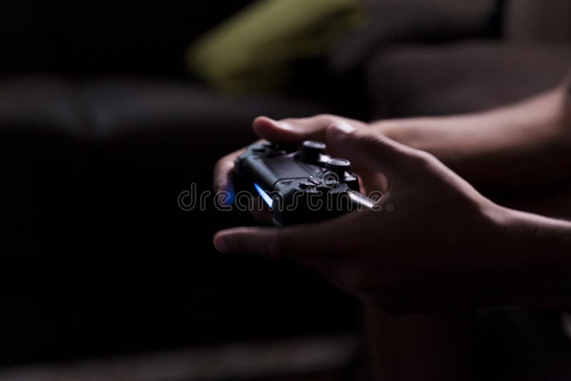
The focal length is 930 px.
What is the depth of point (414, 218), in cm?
58.2
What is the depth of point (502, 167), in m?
0.774
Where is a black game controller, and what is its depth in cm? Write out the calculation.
Location: (299, 182)
Edges: (235, 166), (373, 202)
Size in pixels = sqrt((373 - 235)**2 + (202 - 166)**2) = 143 px
Actual size ~ 9.5 cm
Depth = focal length * actual size / size in pixels = 930 * 9.5 / 143 = 61.8 cm
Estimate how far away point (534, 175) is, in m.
0.774
